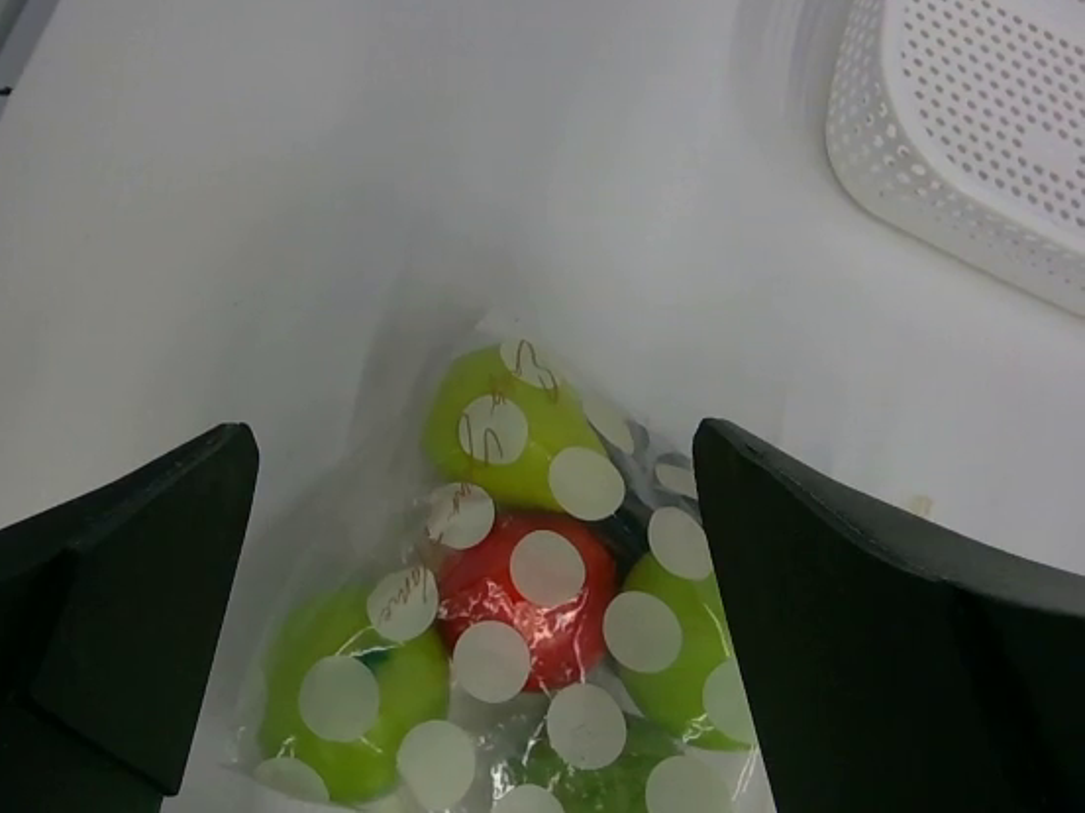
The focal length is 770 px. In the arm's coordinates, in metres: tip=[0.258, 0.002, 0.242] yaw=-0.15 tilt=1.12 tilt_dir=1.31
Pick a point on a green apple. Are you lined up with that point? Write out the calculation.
Green apple: at (507, 431)
Spot straight below the gripper: (375, 492)
Error right in the picture ~ 0.044 m
Error up in the picture ~ 0.021 m
Picture right, in the arm's axes = (cos(yaw), sin(yaw)) = (cos(-0.15), sin(-0.15)) = (0.989, -0.149)
Picture up, in the arm's axes = (-sin(yaw), cos(yaw)) = (0.149, 0.989)
Move = error right * picture right + error up * picture up = 0.044 * (0.989, -0.149) + 0.021 * (0.149, 0.989) = (0.047, 0.014) m
New position = tip + move = (0.258, 0.002) + (0.047, 0.014) = (0.305, 0.016) m
Distance to move = sqrt(0.047**2 + 0.014**2) = 0.049 m
Lined up (within 0.02 m)? 0.049 >= 0.02, so no
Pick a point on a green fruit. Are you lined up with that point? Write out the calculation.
Green fruit: at (354, 764)
Spot straight below the gripper: (375, 492)
Error right in the picture ~ -0.011 m
Error up in the picture ~ -0.099 m
Picture right, in the arm's axes = (cos(yaw), sin(yaw)) = (cos(-0.15), sin(-0.15)) = (0.989, -0.149)
Picture up, in the arm's axes = (-sin(yaw), cos(yaw)) = (0.149, 0.989)
Move = error right * picture right + error up * picture up = -0.011 * (0.989, -0.149) + (-0.099) * (0.149, 0.989) = (-0.026, -0.096) m
New position = tip + move = (0.258, 0.002) + (-0.026, -0.096) = (0.232, -0.094) m
Distance to move = sqrt((-0.026)**2 + (-0.096)**2) = 0.099 m
Lined up (within 0.02 m)? 0.099 >= 0.02, so no
